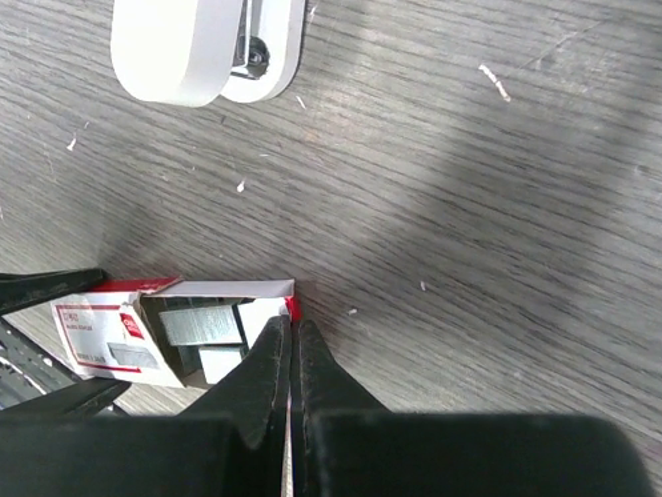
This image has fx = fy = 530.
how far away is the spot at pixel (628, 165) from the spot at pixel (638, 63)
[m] Roughly 0.019 m.
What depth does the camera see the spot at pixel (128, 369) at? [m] Roughly 0.188 m.
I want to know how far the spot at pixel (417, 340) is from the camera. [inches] Roughly 5.6 in.
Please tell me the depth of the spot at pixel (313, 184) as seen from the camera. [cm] Roughly 14.3 cm.
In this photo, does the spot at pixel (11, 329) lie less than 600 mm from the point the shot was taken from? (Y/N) Y.
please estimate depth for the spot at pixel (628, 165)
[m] Roughly 0.107 m.
